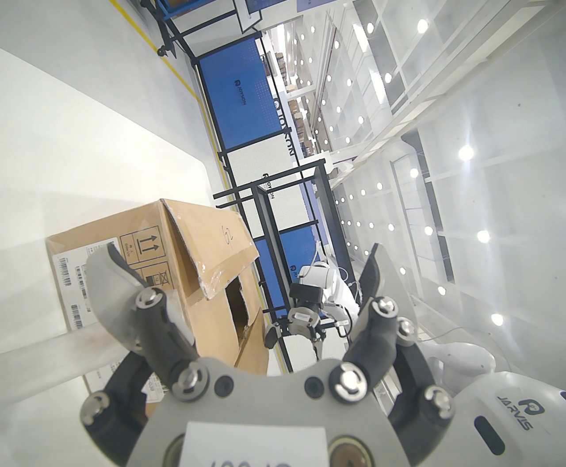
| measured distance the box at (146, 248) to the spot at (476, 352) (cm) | 72.9 |
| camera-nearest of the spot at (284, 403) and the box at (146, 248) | spot at (284, 403) |
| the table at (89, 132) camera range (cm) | 33.1 |
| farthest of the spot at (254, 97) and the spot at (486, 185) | spot at (486, 185) |
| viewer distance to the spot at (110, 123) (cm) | 38.4 |
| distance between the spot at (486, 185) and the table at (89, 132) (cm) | 590.0 |
